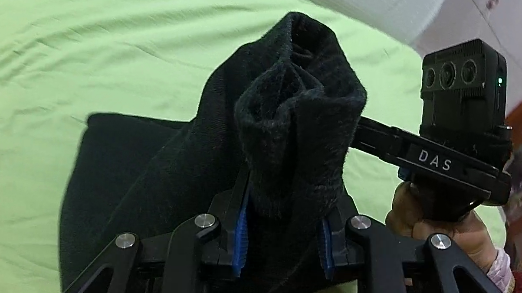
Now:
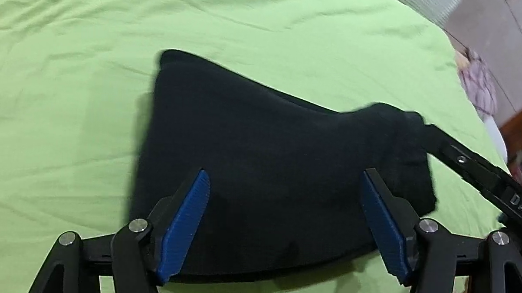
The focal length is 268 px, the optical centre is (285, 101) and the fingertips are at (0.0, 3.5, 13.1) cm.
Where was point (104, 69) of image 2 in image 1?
[65, 124]
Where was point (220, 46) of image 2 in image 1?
[174, 93]
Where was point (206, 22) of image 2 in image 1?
[162, 69]
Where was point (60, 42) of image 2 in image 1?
[25, 96]
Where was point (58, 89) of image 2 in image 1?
[25, 144]
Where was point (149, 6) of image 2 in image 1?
[107, 56]
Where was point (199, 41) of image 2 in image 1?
[154, 90]
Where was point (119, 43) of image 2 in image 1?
[79, 96]
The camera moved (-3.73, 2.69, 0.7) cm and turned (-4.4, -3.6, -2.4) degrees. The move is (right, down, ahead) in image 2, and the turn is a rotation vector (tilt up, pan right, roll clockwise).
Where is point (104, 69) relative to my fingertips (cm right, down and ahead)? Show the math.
In image 1: (65, 124)
Lens distortion: too large to triangulate
Depth by eye ≈ 21.2 cm
Right of the camera ≈ -17.2 cm
Down from the camera ≈ -3.0 cm
Offset = (right, down, depth) − fingertips = (-17.2, -3.0, 21.2) − (0.0, 3.5, 13.1) = (-17.2, -6.5, 8.1) cm
Would closing now pinch that exact spot? no
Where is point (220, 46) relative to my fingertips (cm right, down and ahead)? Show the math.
In image 1: (174, 93)
Lens distortion: too large to triangulate
Depth by eye ≈ 29.5 cm
Right of the camera ≈ -7.4 cm
Down from the camera ≈ -6.3 cm
Offset = (right, down, depth) − fingertips = (-7.4, -6.3, 29.5) − (0.0, 3.5, 13.1) = (-7.4, -9.8, 16.4) cm
Would closing now pinch that exact spot? no
